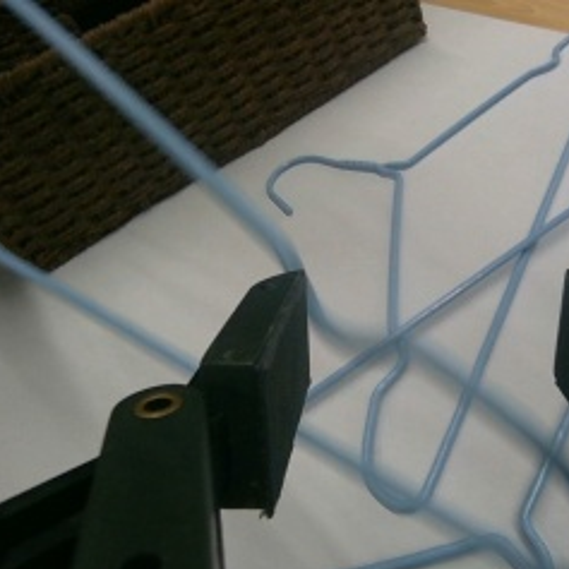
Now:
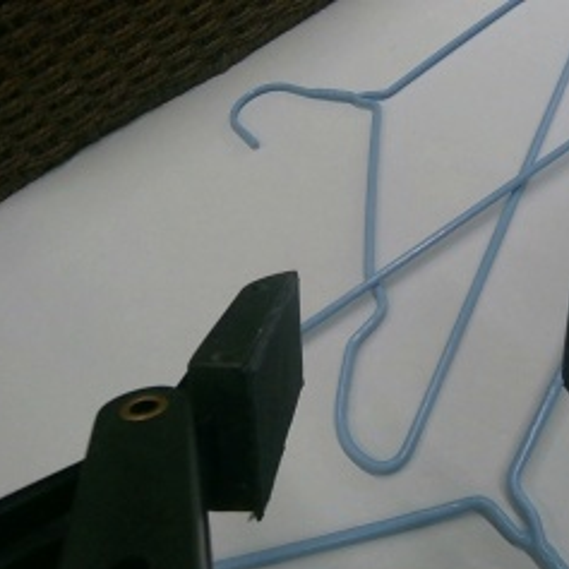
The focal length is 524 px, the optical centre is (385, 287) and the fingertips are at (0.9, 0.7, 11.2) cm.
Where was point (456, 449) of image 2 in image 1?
[472, 490]
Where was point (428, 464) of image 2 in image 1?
[447, 505]
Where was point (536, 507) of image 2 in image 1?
[545, 543]
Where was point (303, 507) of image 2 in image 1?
[334, 543]
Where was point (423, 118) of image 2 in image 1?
[441, 186]
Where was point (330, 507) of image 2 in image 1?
[358, 544]
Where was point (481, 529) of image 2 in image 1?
[494, 562]
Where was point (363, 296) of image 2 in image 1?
[387, 349]
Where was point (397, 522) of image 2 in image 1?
[419, 557]
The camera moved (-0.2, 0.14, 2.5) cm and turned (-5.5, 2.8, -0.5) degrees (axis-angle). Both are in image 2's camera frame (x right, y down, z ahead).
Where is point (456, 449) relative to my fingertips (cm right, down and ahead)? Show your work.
Same point in image 1: (472, 490)
Lens distortion: small
Without the rotation = (472, 490) rotated by (5.5, -2.8, 0.5) degrees = (442, 434)
Disparity in y = 434 - 449 = -15 px
Pixels from centre = 434 - 287 = 147 px
Depth = (focal length * move down - pixels from centre * move ahead) / disparity = (524 * 0.14 - 147 * 2.5) / (-15) = (73.36 - 367.5) / (-15) = -294.14 / (-15) = 19.6 cm
Right of the camera = (x - centre x) * depth / focal length = (456 - 385) * 19.6 / 524 = 2.7 cm
Down from the camera = (y - centre y) * depth / focal length = (449 - 287) * 19.6 / 524 = 6.1 cm
Offset = (right, down, depth) - fingertips = (2.7, 6.1, 19.6) - (0.9, 0.7, 11.2) = (1.8, 5.4, 8.4) cm
Between the fingers? no
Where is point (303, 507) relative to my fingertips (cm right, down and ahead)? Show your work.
Same point in image 1: (334, 543)
Lens distortion: small
Without the rotation = (334, 543) rotated by (5.5, -2.8, 0.5) degrees = (309, 484)
Disparity in y = 484 - 507 = -23 px
Pixels from centre = 484 - 287 = 197 px
Depth = (focal length * move down - pixels from centre * move ahead) / disparity = (524 * 0.14 - 197 * 2.5) / (-23) = (73.36 - 492.5) / (-23) = -419.14 / (-23) = 18.2 cm
Right of the camera = (x - centre x) * depth / focal length = (303 - 385) * 18.2 / 524 = -2.8 cm
Down from the camera = (y - centre y) * depth / focal length = (507 - 287) * 18.2 / 524 = 7.6 cm
Offset = (right, down, depth) - fingertips = (-2.8, 7.6, 18.2) - (0.9, 0.7, 11.2) = (-3.7, 6.9, 7.0) cm
Between the fingers? no
